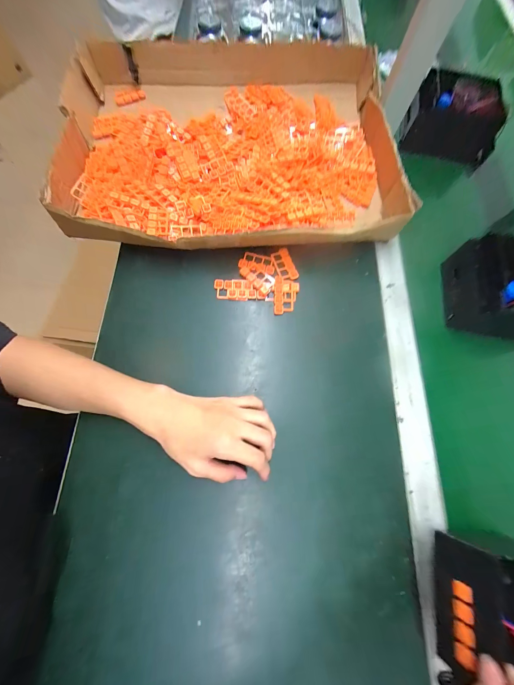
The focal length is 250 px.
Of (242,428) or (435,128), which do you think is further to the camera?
(435,128)

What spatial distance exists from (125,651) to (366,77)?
1.017 m

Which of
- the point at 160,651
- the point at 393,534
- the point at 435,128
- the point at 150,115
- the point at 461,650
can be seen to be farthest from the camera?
the point at 435,128

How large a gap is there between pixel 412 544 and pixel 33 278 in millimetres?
2299

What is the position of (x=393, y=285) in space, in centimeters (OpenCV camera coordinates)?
(21.0, -8.8, 38.4)

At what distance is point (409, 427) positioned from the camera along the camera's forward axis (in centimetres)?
32.0

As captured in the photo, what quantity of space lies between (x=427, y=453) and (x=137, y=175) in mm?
567

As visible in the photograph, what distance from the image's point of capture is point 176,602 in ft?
1.255

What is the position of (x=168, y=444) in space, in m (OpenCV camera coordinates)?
(-0.092, 0.107, 0.260)

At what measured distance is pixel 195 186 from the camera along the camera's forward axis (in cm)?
39.3

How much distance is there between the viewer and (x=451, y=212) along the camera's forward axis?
1.919 ft

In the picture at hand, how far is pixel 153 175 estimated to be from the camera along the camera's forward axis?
38.5 centimetres

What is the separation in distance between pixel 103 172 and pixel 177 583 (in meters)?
0.655

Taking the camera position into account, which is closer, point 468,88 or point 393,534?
point 393,534

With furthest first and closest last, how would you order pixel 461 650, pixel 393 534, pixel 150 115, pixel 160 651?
pixel 150 115
pixel 160 651
pixel 393 534
pixel 461 650

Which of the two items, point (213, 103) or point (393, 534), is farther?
point (213, 103)

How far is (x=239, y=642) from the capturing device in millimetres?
347

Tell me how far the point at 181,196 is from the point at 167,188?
1.03 inches

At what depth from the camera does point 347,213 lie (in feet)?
1.335

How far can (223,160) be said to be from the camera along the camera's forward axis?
410 millimetres

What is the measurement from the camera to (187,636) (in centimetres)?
35.6

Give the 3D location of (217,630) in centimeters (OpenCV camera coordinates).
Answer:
(-5.8, 41.6, 36.0)

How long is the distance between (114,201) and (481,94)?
0.628 metres
